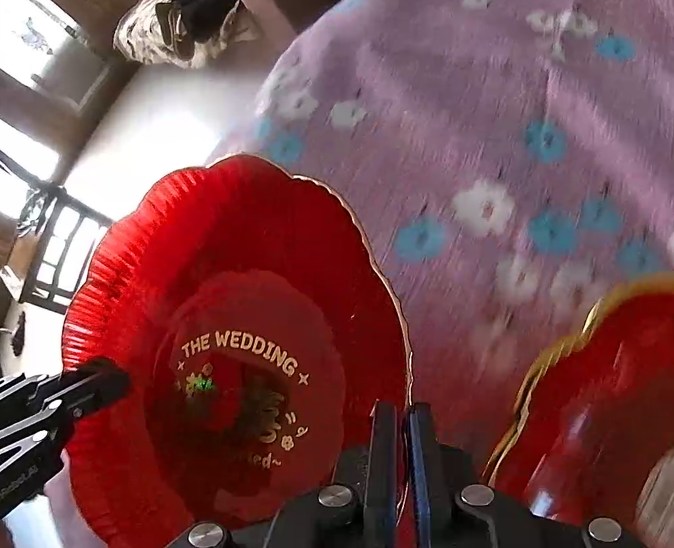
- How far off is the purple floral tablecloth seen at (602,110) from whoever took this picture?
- Around 15.9 cm.
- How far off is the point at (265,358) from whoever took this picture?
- Around 18.8 cm.
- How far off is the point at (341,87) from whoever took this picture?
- Around 23.2 cm.
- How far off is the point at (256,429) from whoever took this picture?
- Around 18.2 cm.
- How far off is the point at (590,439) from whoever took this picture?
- Around 12.5 cm.
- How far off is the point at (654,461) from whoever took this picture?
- Around 11.0 cm.
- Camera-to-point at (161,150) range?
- Around 180.7 cm.
